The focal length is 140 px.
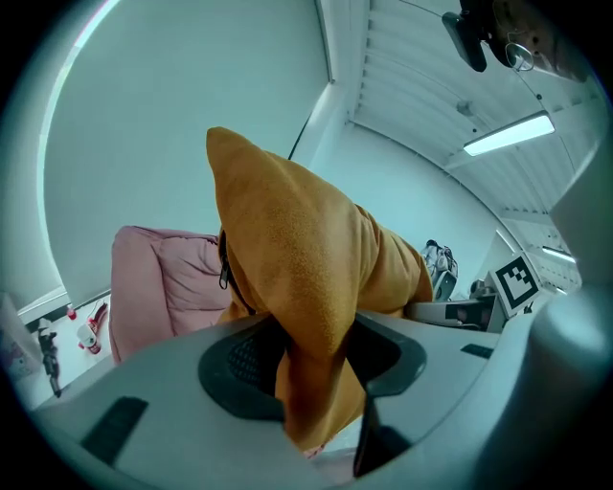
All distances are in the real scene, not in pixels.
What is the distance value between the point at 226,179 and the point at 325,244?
0.238ft

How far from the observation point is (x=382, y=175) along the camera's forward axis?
7.263 ft

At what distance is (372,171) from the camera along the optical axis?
7.336 ft

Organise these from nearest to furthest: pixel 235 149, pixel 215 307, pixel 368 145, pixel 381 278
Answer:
pixel 235 149 < pixel 381 278 < pixel 215 307 < pixel 368 145

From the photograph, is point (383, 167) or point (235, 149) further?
point (383, 167)

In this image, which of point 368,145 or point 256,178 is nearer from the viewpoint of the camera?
point 256,178

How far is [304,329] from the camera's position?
66 mm

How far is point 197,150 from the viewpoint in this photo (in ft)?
1.748

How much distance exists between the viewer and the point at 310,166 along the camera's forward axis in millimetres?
1530

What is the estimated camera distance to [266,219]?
0.238ft

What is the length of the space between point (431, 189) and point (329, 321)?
3.165m

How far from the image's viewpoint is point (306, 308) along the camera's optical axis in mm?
65

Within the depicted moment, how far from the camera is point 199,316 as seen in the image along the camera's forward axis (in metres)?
0.367

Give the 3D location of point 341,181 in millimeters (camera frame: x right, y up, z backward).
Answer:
(586, 1060, -2359)

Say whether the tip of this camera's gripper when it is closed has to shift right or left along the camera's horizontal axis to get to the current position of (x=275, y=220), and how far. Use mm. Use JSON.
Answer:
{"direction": "left", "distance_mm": 24}

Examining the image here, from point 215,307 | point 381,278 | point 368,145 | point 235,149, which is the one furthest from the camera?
point 368,145

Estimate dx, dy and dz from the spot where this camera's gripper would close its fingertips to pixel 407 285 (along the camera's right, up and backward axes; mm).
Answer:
(96, 8, -20)

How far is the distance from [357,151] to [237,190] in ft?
9.138

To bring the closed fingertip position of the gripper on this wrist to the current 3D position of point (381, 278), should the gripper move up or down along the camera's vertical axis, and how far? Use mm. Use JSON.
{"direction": "up", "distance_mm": 23}

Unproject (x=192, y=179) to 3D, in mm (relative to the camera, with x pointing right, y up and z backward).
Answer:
(-596, 325, -591)

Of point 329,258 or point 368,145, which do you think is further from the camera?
point 368,145

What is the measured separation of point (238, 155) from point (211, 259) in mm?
425

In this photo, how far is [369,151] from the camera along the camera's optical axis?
2166 mm

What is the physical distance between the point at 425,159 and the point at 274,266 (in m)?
3.266

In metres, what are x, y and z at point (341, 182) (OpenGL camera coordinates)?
(0.587, 1.044, -2.363)

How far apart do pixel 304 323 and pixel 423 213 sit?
9.996 ft

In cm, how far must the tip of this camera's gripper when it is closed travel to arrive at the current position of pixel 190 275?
42.5
